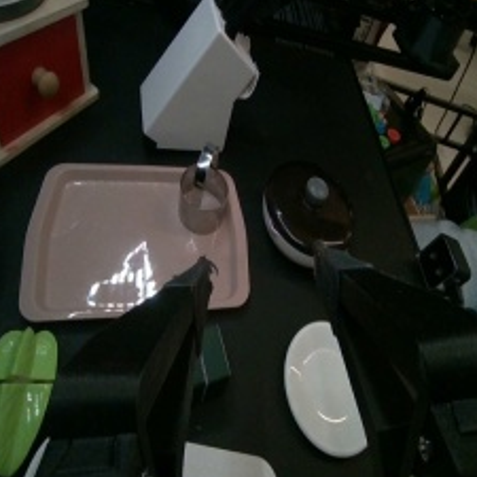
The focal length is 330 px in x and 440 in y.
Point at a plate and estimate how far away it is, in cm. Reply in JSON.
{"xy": [316, 384], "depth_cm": 35.4}
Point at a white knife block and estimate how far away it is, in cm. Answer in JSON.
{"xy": [187, 98], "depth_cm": 44.3}
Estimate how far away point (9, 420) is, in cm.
25.9
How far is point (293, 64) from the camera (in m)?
0.686
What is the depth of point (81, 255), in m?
0.375
